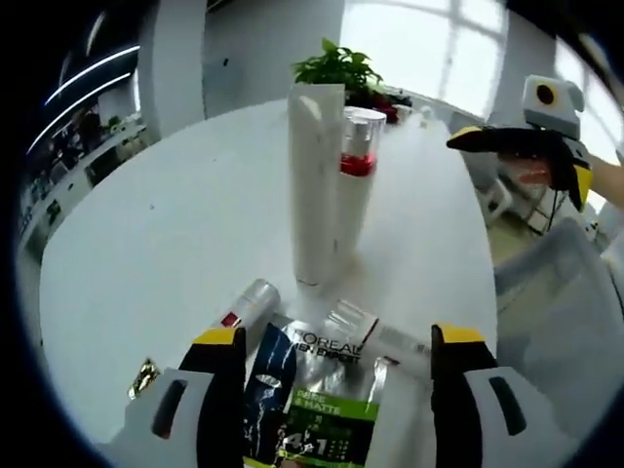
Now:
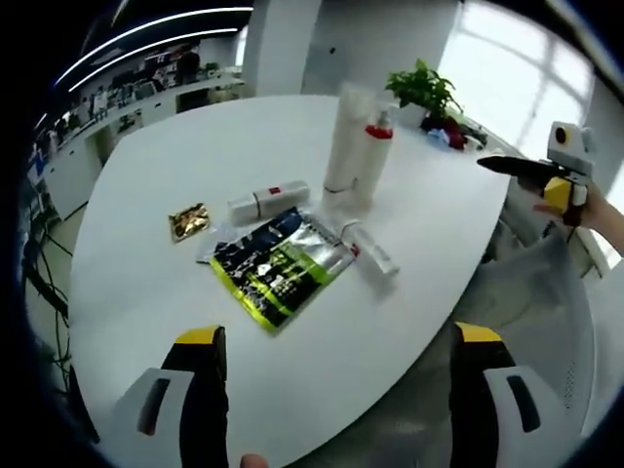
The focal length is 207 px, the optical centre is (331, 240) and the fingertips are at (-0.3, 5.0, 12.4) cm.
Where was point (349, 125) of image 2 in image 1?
[317, 161]
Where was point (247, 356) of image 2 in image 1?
out of view
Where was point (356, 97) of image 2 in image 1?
[319, 113]
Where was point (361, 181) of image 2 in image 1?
[342, 241]
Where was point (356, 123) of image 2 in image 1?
[326, 155]
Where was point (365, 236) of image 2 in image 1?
[394, 340]
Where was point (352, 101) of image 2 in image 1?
[315, 120]
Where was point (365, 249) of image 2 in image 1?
[405, 358]
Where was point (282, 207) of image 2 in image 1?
[257, 332]
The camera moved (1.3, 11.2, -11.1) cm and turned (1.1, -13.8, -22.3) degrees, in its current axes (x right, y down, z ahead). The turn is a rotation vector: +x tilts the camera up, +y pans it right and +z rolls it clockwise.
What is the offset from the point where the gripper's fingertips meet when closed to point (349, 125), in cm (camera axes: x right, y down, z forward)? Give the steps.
Match in image 1: (317, 161)
Lens distortion: too large to triangulate
Estimated depth ≈ 22.1 cm
Right of the camera ≈ 2.2 cm
Down from the camera ≈ -13.9 cm
Offset = (right, down, depth) − fingertips = (2.2, -13.9, 22.1) − (-0.3, 5.0, 12.4) = (2.5, -18.9, 9.7) cm
Between the fingers? no
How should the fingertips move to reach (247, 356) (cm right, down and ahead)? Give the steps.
Match in image 1: out of view, so can't triangulate
Estimated depth ≈ 16.1 cm
Right of the camera ≈ -8.0 cm
Down from the camera ≈ 10.9 cm
Offset = (right, down, depth) − fingertips = (-8.0, 10.9, 16.1) − (-0.3, 5.0, 12.4) = (-7.7, 5.9, 3.7) cm
Between the fingers? no
